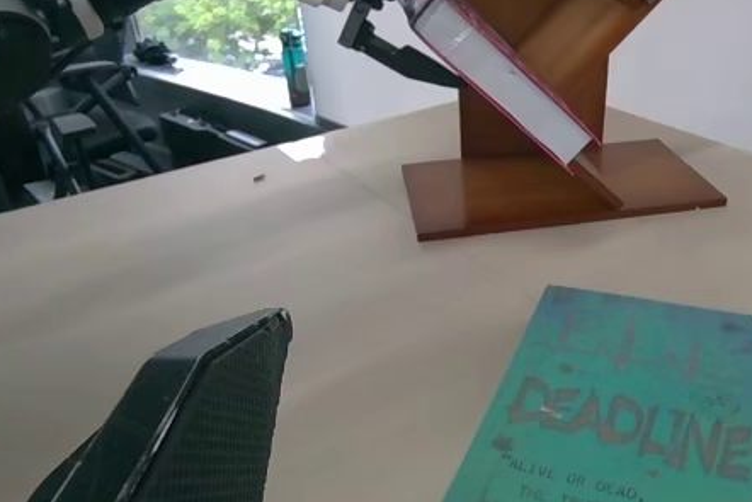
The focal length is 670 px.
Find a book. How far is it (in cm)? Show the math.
Pixel: (497, 63)
Edge pixels: (473, 87), (510, 50)
Span in the image = √((510 - 473)² + (87 - 50)²) = 52 px
Real span ≈ 3.3 cm
Depth = focal length × real span / span in the image = 670 × 3.3 / 52 = 42.5 cm
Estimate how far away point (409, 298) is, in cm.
49.7
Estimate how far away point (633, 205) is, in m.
0.59
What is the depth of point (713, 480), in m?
0.30
